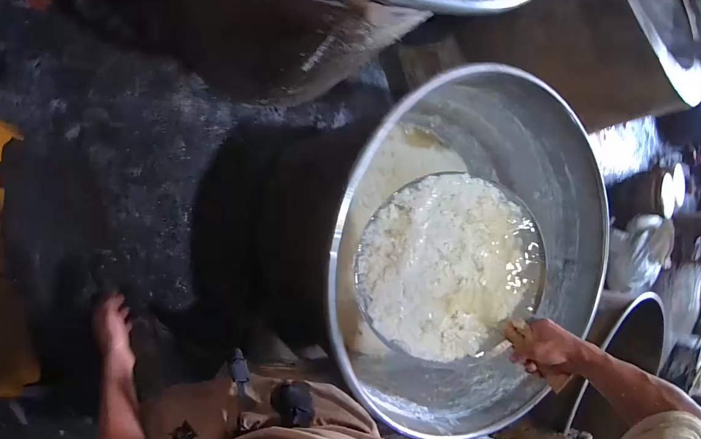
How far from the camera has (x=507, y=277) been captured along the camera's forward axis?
0.537 metres

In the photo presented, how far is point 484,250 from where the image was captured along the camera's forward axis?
52.9cm

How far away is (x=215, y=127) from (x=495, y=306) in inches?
40.32

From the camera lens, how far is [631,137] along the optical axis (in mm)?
2246

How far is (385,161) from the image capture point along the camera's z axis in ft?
3.655

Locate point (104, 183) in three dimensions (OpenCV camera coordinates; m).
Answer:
(-0.796, -0.095, 1.041)

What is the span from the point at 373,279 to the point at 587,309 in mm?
667

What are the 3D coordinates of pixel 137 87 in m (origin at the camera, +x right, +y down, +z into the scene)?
(-0.689, -0.408, 1.026)

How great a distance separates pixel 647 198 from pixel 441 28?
202.7 cm

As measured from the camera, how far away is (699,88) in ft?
3.512

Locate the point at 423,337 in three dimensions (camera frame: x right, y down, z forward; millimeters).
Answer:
(104, 173, 528)

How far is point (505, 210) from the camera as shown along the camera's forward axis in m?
0.534

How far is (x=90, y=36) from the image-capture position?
2.983ft

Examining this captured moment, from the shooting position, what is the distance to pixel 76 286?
3.422ft

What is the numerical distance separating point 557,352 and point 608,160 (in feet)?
7.548

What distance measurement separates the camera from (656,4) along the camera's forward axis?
2.917ft
